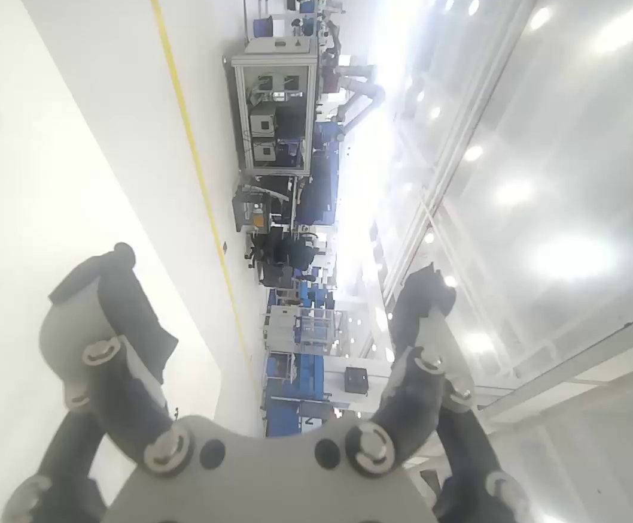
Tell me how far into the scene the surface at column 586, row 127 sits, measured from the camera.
12.1 feet.
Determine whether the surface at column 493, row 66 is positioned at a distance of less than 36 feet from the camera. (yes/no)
Yes.
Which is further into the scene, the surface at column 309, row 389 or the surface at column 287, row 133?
The surface at column 309, row 389.
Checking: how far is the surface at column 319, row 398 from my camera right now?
19.0 feet.
